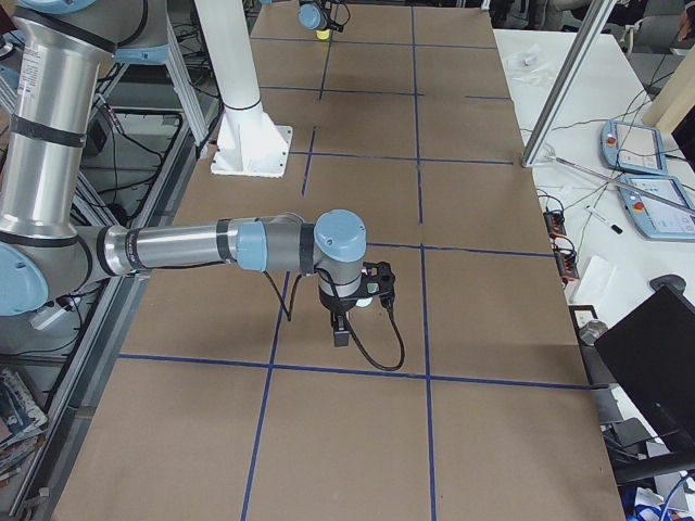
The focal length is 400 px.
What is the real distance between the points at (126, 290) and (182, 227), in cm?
164.0
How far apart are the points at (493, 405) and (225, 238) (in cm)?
73.7
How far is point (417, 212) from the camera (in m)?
1.322
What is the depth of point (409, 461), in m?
0.898
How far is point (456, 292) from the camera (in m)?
1.150
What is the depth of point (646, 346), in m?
0.837
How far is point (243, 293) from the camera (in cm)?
114.7
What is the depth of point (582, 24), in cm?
106.1
